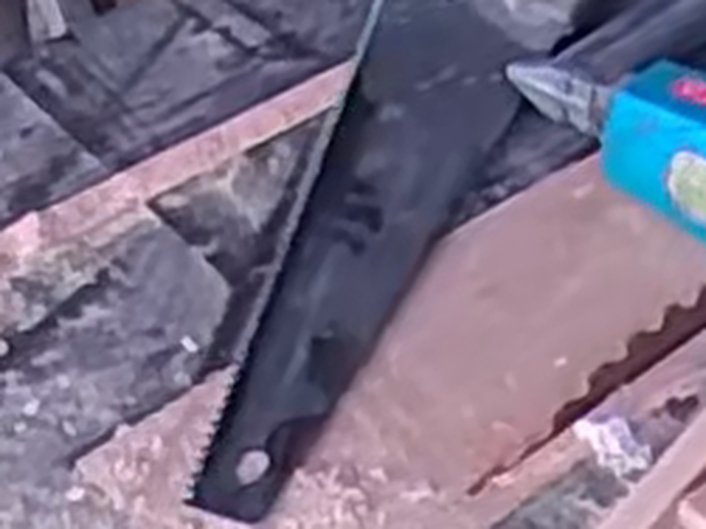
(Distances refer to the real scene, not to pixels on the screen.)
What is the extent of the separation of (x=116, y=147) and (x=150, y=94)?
50 mm

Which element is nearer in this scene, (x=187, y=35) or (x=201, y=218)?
(x=201, y=218)

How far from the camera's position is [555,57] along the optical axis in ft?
2.759

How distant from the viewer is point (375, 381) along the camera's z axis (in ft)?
2.315

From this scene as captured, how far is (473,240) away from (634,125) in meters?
0.090

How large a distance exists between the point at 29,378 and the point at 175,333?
67 millimetres

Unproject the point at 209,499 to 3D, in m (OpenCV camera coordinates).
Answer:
(-0.056, 0.092, 0.655)

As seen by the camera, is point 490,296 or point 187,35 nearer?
point 490,296

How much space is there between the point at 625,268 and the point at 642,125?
66 mm

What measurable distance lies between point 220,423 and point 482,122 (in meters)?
0.242

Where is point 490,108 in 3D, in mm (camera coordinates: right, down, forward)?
(69, -79, 850)

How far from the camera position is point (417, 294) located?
0.750m

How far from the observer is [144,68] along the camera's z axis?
891 mm

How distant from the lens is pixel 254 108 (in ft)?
2.834

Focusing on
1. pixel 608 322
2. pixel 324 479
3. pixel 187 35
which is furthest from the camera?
pixel 187 35

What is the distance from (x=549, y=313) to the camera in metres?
0.748

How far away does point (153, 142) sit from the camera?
83.8 centimetres

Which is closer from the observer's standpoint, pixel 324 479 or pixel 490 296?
pixel 324 479

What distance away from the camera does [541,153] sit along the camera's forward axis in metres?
0.835

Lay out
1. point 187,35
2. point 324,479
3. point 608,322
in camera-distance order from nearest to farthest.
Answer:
point 324,479
point 608,322
point 187,35

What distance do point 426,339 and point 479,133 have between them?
150 mm

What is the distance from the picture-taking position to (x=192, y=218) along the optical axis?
0.787 m

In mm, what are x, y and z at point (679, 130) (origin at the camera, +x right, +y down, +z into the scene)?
(144, -59, 755)
